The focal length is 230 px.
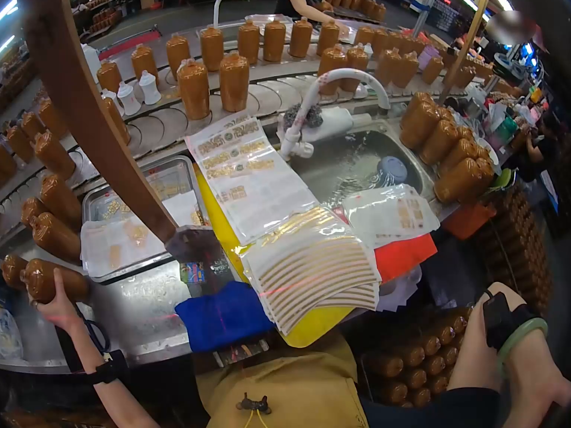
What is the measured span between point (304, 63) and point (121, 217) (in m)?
0.854

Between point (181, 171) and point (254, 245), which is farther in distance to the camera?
point (181, 171)

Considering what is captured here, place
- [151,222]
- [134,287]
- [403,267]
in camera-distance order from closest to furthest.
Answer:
[151,222] < [134,287] < [403,267]

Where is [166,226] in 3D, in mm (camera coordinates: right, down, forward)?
(-193, 22, 338)

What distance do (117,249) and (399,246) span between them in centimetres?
68.6

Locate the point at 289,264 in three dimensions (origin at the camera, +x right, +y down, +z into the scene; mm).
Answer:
(8, 103, 458)

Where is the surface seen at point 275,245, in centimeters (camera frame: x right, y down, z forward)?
(-2.1, 6.5, 47.3)

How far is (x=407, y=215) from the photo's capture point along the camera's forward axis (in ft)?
1.827

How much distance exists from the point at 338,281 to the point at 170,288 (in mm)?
357

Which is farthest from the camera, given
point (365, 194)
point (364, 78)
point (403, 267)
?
point (365, 194)

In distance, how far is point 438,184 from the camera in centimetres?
62.1

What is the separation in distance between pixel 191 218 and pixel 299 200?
10.06 inches

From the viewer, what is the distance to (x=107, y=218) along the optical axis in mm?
460

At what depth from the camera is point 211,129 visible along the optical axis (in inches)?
21.63

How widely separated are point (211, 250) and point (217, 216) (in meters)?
0.082

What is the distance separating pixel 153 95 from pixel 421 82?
131.3 cm

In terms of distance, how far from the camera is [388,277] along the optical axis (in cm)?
48.1

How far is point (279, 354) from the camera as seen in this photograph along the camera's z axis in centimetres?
44.5

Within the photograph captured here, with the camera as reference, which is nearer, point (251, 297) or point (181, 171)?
point (251, 297)

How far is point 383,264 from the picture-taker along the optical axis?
1.605ft

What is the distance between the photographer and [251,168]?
55.8 centimetres

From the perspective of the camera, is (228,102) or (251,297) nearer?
(251,297)

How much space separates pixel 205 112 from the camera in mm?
616
